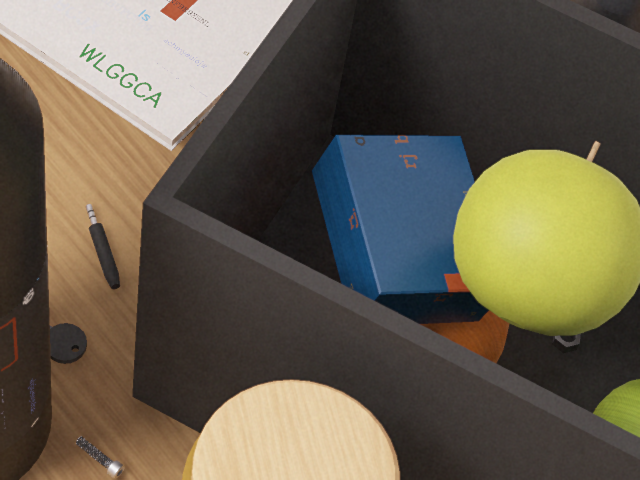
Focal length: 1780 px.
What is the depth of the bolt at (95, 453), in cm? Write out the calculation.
True size ≈ 2.7 cm
Endpoints: (77, 439), (120, 473)
Size in pixels = √((120 − 77)² + (473 − 439)²) = 55 px
Depth = focal length × true size ÷ size in pixels = 1780 × 2.7 ÷ 55 = 87.4 cm
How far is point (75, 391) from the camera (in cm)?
86.8
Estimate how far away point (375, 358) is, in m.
0.730
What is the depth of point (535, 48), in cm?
83.6
